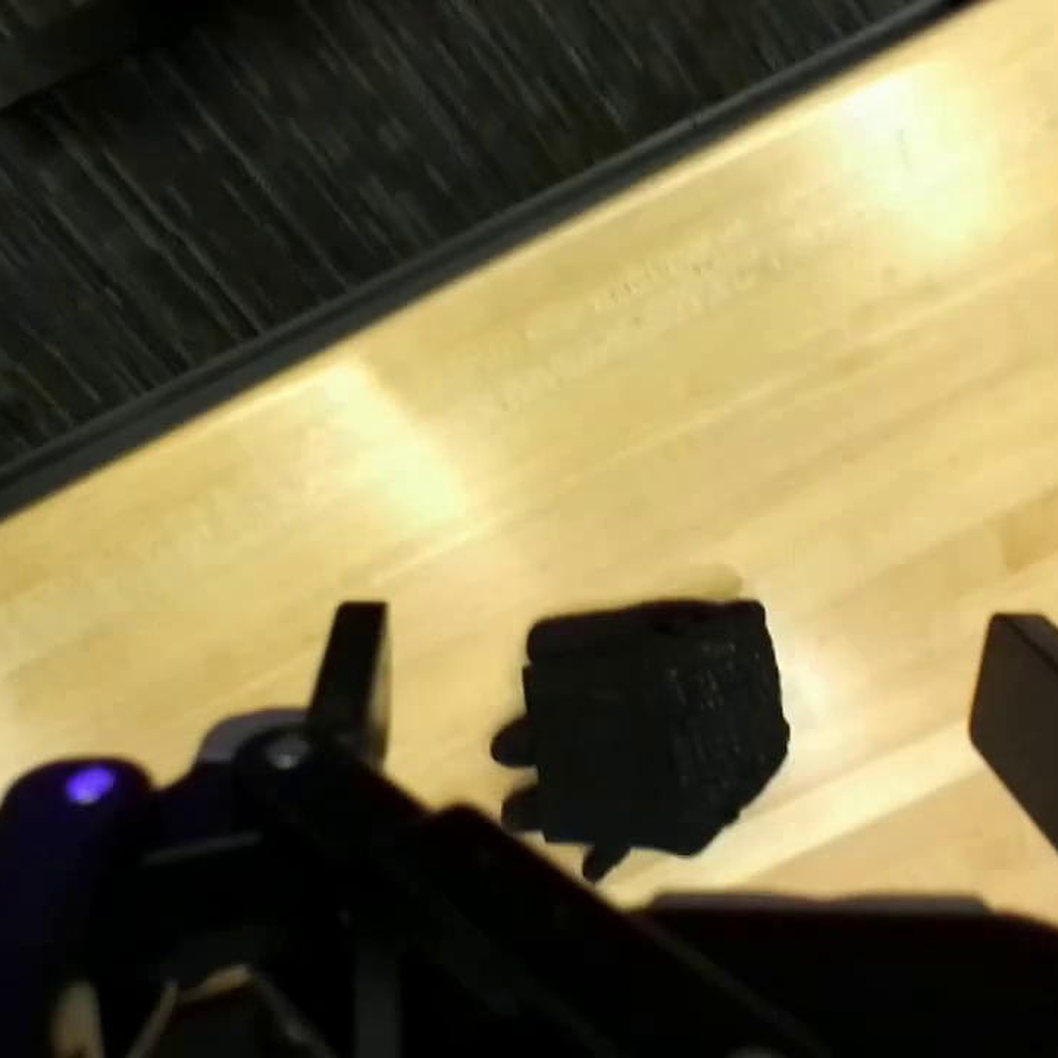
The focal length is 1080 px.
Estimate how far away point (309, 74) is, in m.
1.229
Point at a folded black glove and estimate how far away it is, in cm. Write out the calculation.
Pixel: (653, 728)
Edges: (496, 761), (783, 713)
Apparent size = sqrt((783 - 496)^2 + (761 - 713)^2) = 291 px
Real size ≈ 11.7 cm
Distance from the camera = focal length * real size / apparent size = 1080 * 11.7 / 291 = 43.4 cm
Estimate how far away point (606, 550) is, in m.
0.427
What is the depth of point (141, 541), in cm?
41.5
